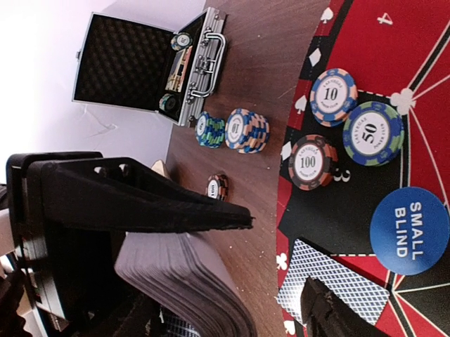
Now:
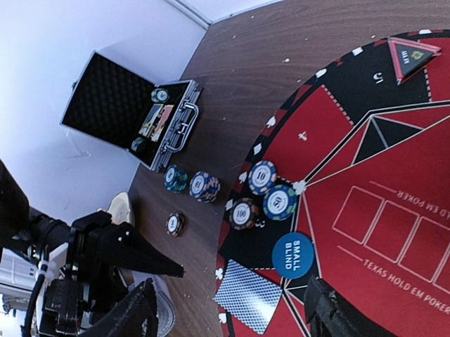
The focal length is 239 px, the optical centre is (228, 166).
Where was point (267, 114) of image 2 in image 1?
[318, 8]
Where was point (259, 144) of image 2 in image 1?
[317, 50]
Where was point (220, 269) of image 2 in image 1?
[283, 254]
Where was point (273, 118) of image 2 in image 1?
[328, 9]
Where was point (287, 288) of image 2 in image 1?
[397, 291]
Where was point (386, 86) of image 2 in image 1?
out of view
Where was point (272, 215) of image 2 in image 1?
[364, 157]
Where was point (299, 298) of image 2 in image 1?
[420, 307]
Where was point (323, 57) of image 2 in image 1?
out of view
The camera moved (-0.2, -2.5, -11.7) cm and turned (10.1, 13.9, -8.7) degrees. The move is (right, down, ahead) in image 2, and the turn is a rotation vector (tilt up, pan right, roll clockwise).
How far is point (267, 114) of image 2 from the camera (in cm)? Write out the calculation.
Same point in image 1: (318, 8)
Lens distortion: too large to triangulate
Depth ≈ 32.9 cm
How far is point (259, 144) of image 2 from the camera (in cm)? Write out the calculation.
Same point in image 1: (317, 50)
Lens distortion: too large to triangulate
Depth ≈ 31.8 cm
